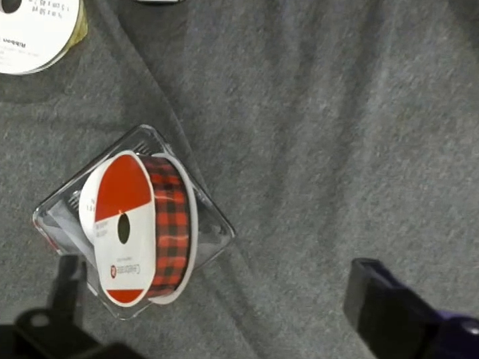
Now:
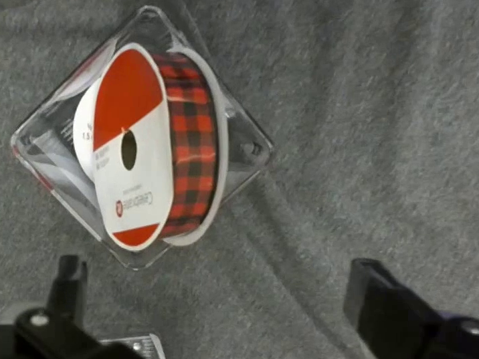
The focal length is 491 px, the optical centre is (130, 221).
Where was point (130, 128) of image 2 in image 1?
[125, 212]
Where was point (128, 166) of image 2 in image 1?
[122, 240]
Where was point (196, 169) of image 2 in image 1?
[173, 252]
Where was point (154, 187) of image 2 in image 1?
[142, 261]
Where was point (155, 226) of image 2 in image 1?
[141, 290]
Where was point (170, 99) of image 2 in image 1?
[156, 200]
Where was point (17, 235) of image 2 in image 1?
[25, 281]
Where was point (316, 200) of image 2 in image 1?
[272, 267]
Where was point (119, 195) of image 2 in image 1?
[113, 261]
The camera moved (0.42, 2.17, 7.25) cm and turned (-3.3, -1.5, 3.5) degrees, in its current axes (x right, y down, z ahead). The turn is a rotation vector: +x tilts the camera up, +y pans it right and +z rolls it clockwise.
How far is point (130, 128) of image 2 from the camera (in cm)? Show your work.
Match in image 1: (125, 212)
Lens distortion: small
With the camera's turn undone = (125, 212) rotated by (3.3, 1.5, -3.5) degrees = (136, 184)
Disparity in y = 184 - 128 = 56 px
Pixels from centre = 184 - 221 = -37 px
Depth = (focal length * move down - pixels from centre * move ahead) / disparity = (491 * 2.17 - (-37) * 7.25) / 56 = (1065.47 - (-268.25)) / 56 = 1333.72 / 56 = 23.8 cm
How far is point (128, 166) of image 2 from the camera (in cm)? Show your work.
Match in image 1: (122, 240)
Lens distortion: small
With the camera's turn undone = (122, 240) rotated by (3.3, 1.5, -3.5) degrees = (135, 212)
Disparity in y = 212 - 166 = 46 px
Pixels from centre = 212 - 221 = -9 px
Depth = (focal length * move down - pixels from centre * move ahead) / disparity = (491 * 2.17 - (-9) * 7.25) / 46 = (1065.47 - (-65.25)) / 46 = 1130.72 / 46 = 24.6 cm
